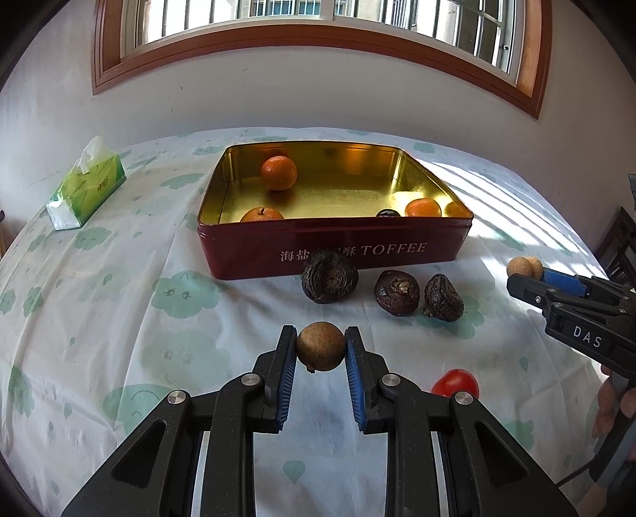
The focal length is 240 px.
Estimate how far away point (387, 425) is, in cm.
6.2
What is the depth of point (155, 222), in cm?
22.7
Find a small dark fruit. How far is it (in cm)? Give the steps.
Location: (396, 289)
Endpoints: (390, 313), (404, 272)
Size in pixels = sqrt((404 - 390)^2 + (313 - 272)^2) = 43 px
Actual size: about 3.1 cm
Depth = focal length * actual size / size in pixels = 240 * 3.1 / 43 = 17.3 cm
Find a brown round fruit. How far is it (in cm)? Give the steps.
Location: (321, 345)
Endpoints: (317, 322), (324, 371)
Size in pixels = sqrt((324 - 317)^2 + (371 - 322)^2) = 49 px
Actual size: about 2.3 cm
Depth = focal length * actual size / size in pixels = 240 * 2.3 / 49 = 11.3 cm
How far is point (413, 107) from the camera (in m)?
0.545
